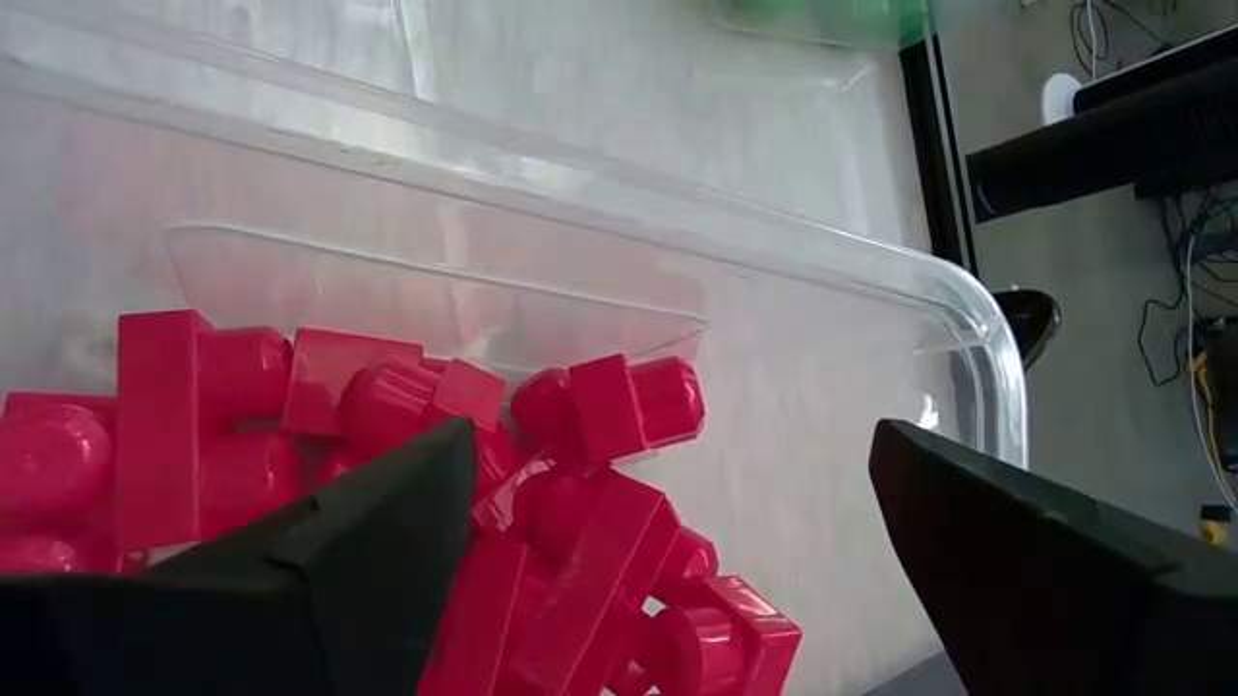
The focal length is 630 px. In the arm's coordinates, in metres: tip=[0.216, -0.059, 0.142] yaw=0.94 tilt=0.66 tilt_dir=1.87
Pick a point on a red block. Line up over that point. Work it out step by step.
Red block: at (561, 666)
Spot straight below the gripper: (504, 450)
Offset right in the image ≈ 0.010 m
Offset up in the image ≈ -0.061 m
Image right, in the arm's axes = (cos(yaw), sin(yaw)) = (cos(0.94), sin(0.94)) = (0.590, 0.808)
Image up, in the arm's axes = (-sin(yaw), cos(yaw)) = (-0.808, 0.590)
Move = offset right * image right + offset up * image up = 0.010 * (0.590, 0.808) + (-0.061) * (-0.808, 0.590) = (0.055, -0.028) m
New position = tip + move = (0.216, -0.059) + (0.055, -0.028) = (0.271, -0.087) m
Length of the move = sqrt(0.055^2 + (-0.028)^2) = 0.062 m
Lined up to begin with (within 0.02 m)? 0.062 >= 0.02, so no
